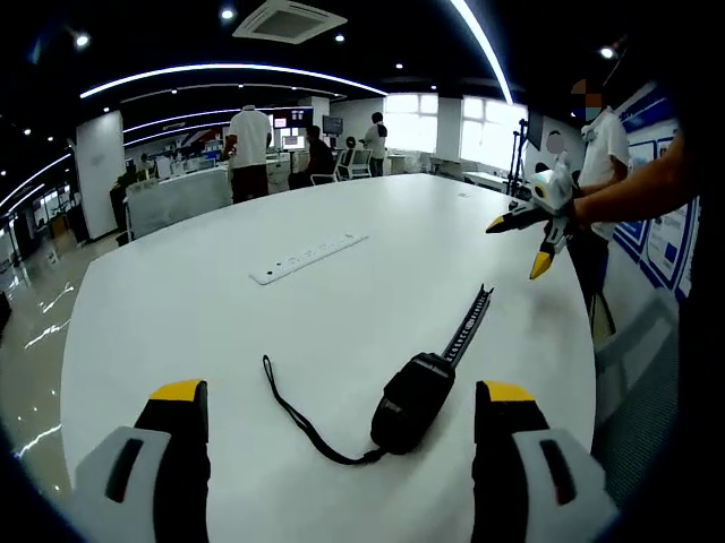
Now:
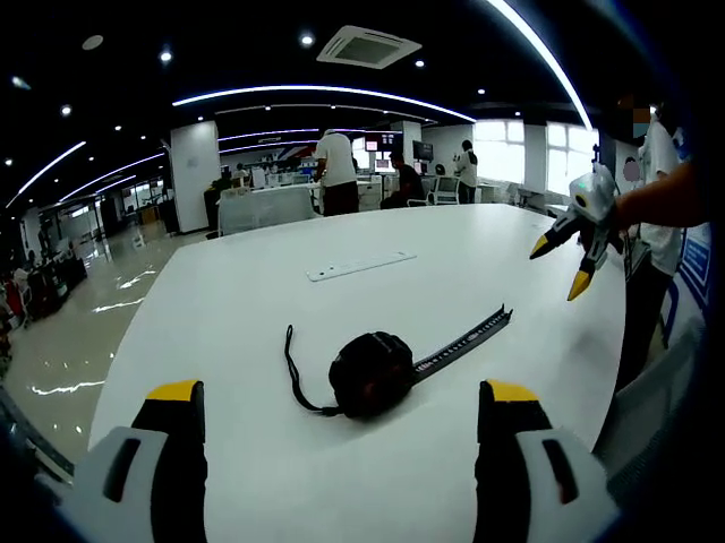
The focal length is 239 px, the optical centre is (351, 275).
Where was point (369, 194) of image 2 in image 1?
[278, 172]
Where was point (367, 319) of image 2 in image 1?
[350, 326]
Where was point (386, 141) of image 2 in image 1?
[296, 118]
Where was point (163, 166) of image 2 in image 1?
[70, 169]
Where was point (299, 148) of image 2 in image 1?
[203, 132]
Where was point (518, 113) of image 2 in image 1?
[434, 87]
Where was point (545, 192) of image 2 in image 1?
[459, 161]
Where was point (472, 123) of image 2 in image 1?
[384, 97]
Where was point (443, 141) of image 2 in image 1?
[352, 115]
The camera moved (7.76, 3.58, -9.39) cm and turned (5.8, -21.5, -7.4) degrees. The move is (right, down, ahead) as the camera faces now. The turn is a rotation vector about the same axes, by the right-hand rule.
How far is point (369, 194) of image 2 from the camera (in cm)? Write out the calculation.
Same point in image 1: (278, 172)
Lens distortion: too large to triangulate
Depth ≈ 356.0 cm
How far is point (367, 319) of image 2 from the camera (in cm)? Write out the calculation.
Same point in image 1: (350, 326)
Lens distortion: small
Without the rotation = (350, 326) rotated by (-5.8, 21.5, 7.4) degrees = (436, 362)
Disparity in x = 436 − 367 = 69 px
Pixels from centre = 436 − 351 = 85 px
Depth = (focal length × move right − pixels from centre × move ahead) ÷ disparity = (239 × 7.76 − 85 × (-9.39)) ÷ 69 = (1854.64 − (-798.15)) ÷ 69 = 2652.79 ÷ 69 = 38.4 cm
